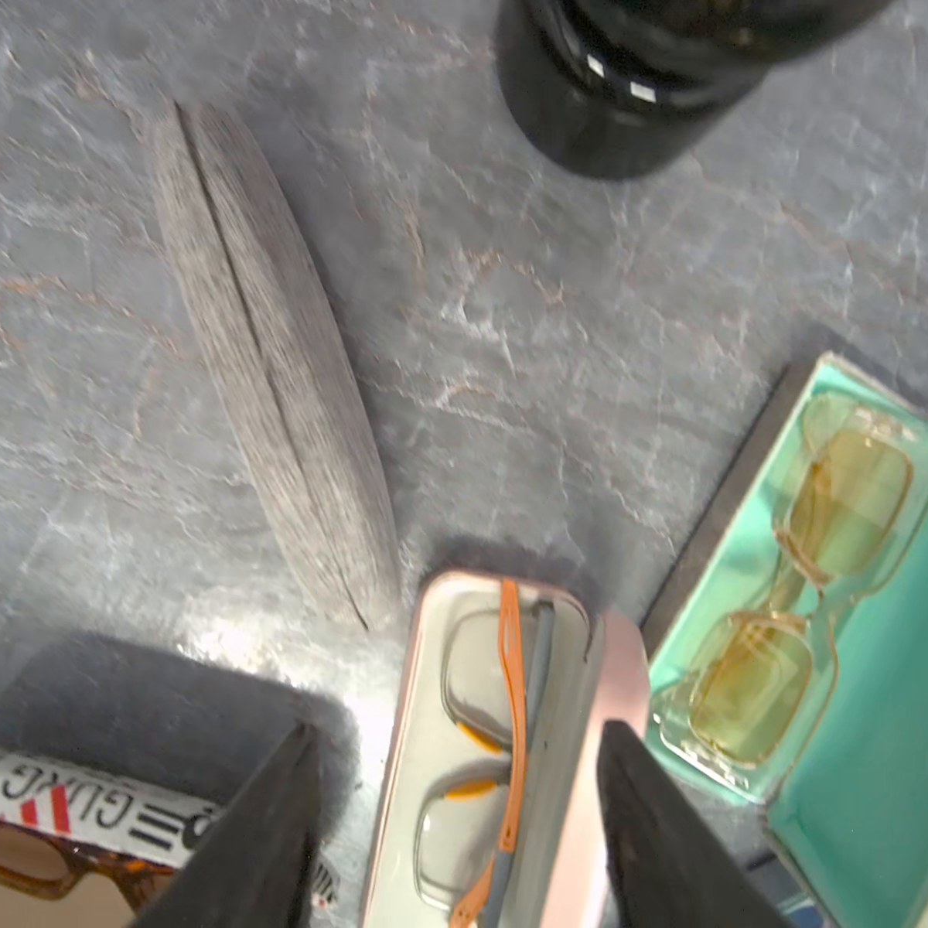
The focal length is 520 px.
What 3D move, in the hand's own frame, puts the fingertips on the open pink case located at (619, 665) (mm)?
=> 49mm to the right, then 27mm down, then 44mm forward.
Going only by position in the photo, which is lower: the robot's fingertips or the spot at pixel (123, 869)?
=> The spot at pixel (123, 869).
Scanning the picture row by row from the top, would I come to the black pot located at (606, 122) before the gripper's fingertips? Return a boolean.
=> True.
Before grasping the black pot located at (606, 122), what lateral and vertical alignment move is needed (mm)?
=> 51mm to the right, then 102mm up.
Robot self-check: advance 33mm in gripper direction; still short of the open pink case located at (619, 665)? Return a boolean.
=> True
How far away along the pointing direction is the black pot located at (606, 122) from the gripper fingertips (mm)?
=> 131mm.
